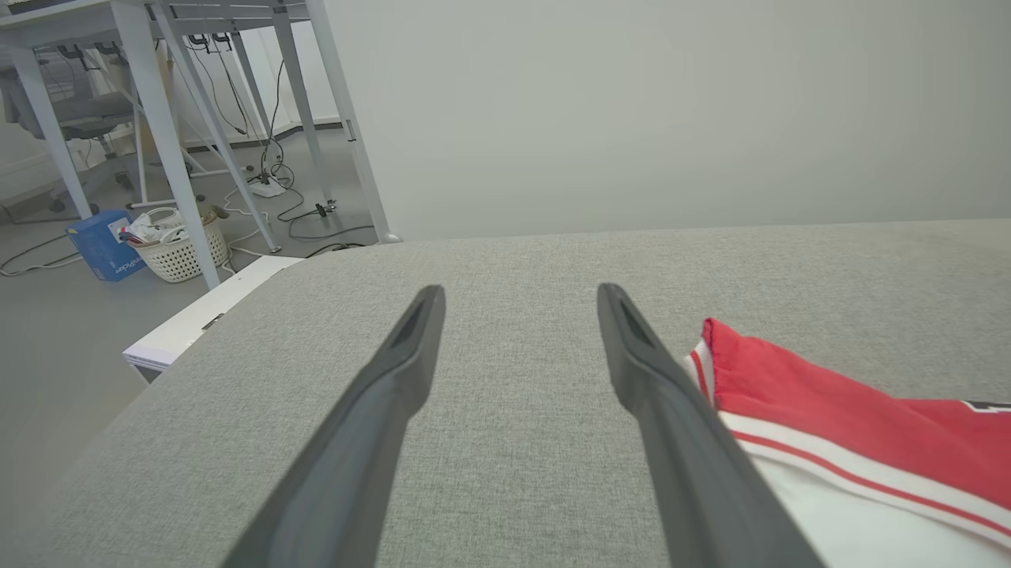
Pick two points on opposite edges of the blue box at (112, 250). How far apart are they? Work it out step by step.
Actual size ≈ 22.5 cm
Edge pixels: (94, 214), (125, 277)
Size in the image = √((125 - 94)² + (277 - 214)²) = 70 px
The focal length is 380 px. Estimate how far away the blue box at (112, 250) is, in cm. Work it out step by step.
Distance from the camera = focal length × actual size / size in the image = 380 × 22.5 / 70 = 122.1 cm
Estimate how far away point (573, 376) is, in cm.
24.4
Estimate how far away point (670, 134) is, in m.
0.557
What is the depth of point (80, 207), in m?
1.258
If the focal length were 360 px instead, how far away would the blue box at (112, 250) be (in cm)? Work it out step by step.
Distance from the camera = focal length × actual size / size in the image = 360 × 22.5 / 70 = 115.7 cm
